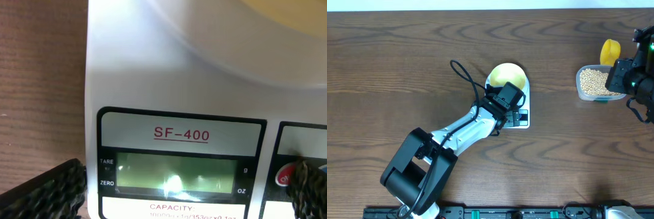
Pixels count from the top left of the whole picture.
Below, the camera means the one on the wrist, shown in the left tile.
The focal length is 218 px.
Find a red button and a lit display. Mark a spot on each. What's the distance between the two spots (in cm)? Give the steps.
Red button: at (284, 175), depth ≈ 9.5 cm
Lit display: at (177, 175), depth ≈ 9.3 cm
Gap across the image ≈ 4.7 cm
Depth gap = 9.5 − 9.3 = 0.2 cm
Total distance = √(gap across the image² + depth gap²) = √(4.7² + 0.2²) = 4.7 cm
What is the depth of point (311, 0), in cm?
7.2
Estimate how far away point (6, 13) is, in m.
0.098
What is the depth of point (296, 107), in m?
0.087
